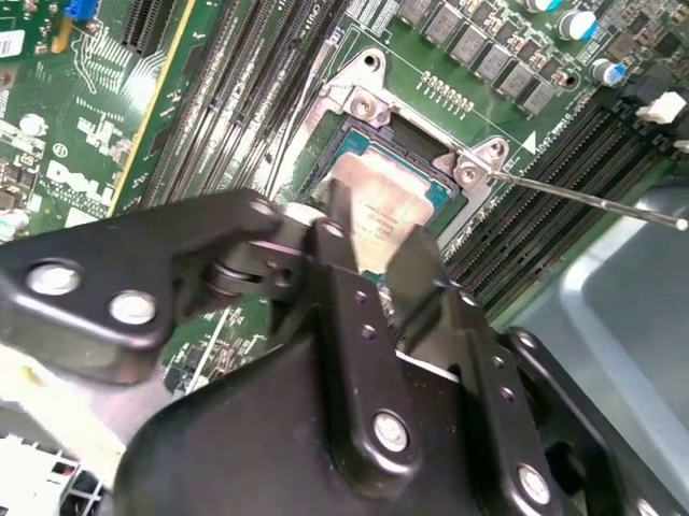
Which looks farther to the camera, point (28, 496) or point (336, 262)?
point (28, 496)

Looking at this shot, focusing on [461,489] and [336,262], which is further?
[336,262]

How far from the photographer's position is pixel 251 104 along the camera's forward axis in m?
0.149

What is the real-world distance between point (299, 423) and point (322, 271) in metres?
0.037

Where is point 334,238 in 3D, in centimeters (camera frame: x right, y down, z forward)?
(-0.2, -0.5, 11.1)

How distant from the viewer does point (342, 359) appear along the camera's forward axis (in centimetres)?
7.1

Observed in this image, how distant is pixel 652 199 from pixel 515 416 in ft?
0.453

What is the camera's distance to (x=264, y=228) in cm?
10.2

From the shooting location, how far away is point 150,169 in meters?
0.152

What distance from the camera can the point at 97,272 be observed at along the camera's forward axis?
0.066 metres

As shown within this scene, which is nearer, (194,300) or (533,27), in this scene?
(194,300)

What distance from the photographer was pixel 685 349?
133 mm

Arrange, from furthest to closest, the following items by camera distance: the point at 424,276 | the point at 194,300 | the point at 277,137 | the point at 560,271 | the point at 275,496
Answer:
the point at 560,271
the point at 277,137
the point at 424,276
the point at 194,300
the point at 275,496

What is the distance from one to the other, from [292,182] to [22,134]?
0.331 feet

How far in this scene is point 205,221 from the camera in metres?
0.092

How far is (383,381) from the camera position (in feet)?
0.230

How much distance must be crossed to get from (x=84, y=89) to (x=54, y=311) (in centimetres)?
12.4

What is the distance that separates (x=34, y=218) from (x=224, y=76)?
0.103m

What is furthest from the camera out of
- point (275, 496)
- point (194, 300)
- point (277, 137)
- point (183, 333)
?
point (183, 333)

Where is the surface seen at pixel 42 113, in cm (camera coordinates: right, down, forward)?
(-10.8, -5.1, 15.2)

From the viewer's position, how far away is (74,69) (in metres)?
0.144

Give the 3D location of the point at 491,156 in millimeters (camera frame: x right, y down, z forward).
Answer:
(56, -37, 159)

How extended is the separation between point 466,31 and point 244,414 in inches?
5.08
